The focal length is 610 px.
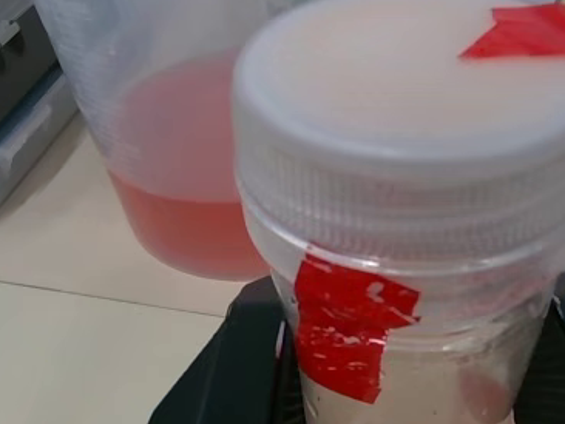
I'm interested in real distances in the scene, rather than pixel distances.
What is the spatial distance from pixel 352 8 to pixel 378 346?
42mm

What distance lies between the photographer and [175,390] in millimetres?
65

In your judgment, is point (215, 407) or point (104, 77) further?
point (104, 77)

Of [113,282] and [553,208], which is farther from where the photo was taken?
[113,282]

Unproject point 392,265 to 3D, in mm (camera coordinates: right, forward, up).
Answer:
(10, 56, -5)

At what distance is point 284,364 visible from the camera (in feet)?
0.226

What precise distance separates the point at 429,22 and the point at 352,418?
4.8 centimetres

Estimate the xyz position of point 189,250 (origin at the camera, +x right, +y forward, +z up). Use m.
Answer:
(-0.044, 0.294, -0.018)

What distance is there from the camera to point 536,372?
0.075 metres

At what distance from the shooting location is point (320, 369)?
0.067 metres

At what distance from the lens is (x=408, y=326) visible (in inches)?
2.30

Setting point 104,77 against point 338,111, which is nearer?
point 338,111

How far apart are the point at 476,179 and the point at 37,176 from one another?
385mm

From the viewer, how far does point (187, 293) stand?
30.8 centimetres

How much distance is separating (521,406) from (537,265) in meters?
0.033

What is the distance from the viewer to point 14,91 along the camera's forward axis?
15.21 inches

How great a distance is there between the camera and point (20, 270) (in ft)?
1.091

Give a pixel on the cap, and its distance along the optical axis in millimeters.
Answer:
(422, 79), 61 millimeters
